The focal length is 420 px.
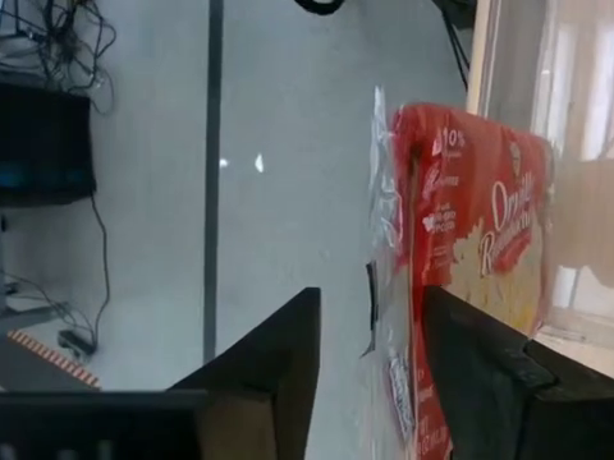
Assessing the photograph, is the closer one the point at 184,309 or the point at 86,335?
the point at 184,309

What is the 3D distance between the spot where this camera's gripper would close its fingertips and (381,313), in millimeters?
8

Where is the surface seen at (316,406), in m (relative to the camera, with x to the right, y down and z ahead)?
(0.035, 0.609, 1.416)

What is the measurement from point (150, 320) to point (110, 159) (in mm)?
747

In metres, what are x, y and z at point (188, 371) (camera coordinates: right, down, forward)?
(-0.497, 0.599, 1.788)

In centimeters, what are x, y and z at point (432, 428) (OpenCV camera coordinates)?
(3.4, 5.3, 10.8)

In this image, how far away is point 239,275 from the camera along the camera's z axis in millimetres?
1552

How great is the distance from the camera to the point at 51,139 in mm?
1884

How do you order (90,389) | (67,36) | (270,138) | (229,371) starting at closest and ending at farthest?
1. (229,371)
2. (270,138)
3. (67,36)
4. (90,389)

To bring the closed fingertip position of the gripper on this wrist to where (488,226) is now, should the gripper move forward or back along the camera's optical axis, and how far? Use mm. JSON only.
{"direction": "forward", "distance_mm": 20}

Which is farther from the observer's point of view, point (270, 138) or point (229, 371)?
point (270, 138)

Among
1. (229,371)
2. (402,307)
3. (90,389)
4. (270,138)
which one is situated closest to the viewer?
(229,371)

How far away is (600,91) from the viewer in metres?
0.197

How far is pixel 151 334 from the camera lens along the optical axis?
1912mm

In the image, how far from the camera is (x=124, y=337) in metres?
2.034

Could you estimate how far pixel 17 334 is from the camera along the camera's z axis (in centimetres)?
268.5

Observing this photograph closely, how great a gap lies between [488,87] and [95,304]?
2.293 m

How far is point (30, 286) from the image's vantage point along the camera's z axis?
2.508 m

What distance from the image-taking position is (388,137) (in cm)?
9.5

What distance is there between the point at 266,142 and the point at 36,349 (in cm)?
211.8

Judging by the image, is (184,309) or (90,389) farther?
(90,389)

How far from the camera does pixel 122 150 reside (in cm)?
188.6

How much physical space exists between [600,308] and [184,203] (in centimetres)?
161.9

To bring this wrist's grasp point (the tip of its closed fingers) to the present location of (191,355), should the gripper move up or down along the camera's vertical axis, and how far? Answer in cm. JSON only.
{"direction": "down", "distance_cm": 50.9}

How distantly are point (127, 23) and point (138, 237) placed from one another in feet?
2.931

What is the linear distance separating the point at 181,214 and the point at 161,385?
80.7cm

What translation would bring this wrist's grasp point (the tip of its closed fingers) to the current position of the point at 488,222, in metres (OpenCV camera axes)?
(0.039, -0.022, 0.020)
